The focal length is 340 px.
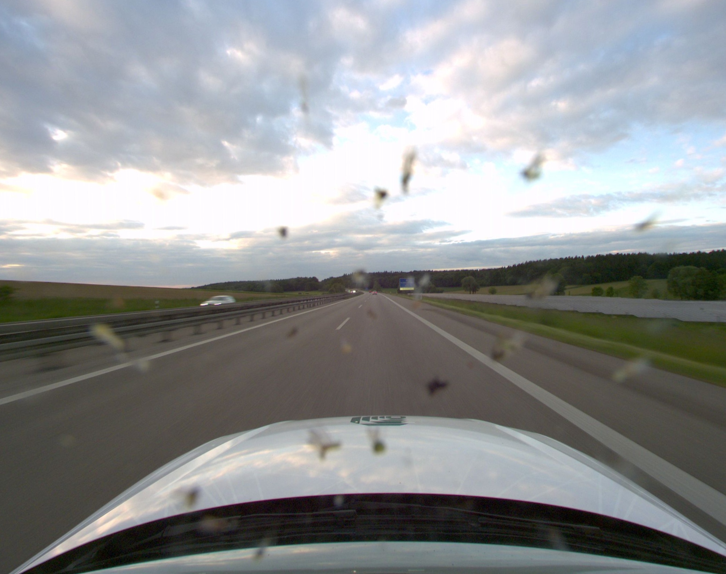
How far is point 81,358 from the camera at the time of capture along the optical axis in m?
8.94

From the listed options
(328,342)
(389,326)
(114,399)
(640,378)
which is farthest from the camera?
(389,326)

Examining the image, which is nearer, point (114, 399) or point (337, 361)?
point (114, 399)

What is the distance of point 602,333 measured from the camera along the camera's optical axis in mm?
10976

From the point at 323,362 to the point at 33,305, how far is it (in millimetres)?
35732

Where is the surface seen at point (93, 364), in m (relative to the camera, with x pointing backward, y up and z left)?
(-7.90, -1.74, 6.09)

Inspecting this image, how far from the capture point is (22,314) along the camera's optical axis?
83.8 ft

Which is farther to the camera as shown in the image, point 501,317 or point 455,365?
point 501,317

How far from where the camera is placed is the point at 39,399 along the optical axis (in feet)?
16.9

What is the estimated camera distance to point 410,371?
6.26 meters

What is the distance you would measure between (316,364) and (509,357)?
415 cm

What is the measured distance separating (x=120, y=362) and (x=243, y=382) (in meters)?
4.04

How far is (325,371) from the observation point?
21.1 feet

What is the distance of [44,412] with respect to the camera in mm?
4558

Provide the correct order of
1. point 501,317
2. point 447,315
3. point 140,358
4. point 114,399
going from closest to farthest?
point 114,399, point 140,358, point 501,317, point 447,315

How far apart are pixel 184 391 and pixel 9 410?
6.75 feet

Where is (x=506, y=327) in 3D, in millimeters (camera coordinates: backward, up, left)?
(-12858, -1538, -5566)

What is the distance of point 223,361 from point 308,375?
102 inches

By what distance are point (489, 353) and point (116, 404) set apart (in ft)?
22.9

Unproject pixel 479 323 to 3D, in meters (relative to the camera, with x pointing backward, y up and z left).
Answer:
(-14.47, -1.56, -5.07)

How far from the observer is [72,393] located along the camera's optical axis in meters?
5.40

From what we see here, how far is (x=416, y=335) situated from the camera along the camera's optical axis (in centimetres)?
1111

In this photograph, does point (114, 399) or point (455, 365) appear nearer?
point (114, 399)
